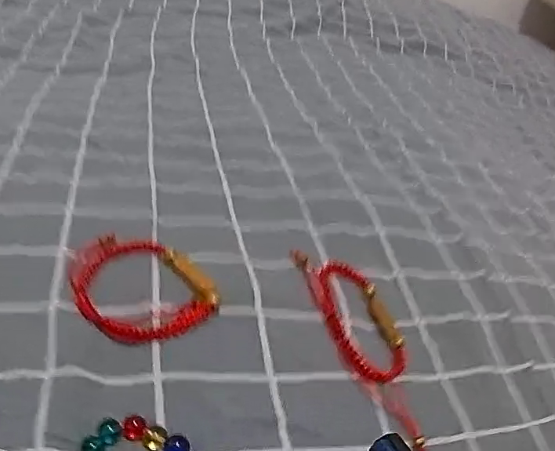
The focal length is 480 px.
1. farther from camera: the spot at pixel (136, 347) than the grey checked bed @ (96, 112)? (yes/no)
no
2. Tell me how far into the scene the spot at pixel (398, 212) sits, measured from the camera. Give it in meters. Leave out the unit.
0.348
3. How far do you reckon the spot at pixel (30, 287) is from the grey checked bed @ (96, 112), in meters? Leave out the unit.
0.214
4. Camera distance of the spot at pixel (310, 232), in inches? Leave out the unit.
11.7
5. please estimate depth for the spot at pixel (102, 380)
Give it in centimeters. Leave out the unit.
18.0
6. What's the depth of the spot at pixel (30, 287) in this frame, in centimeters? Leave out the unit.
20.6
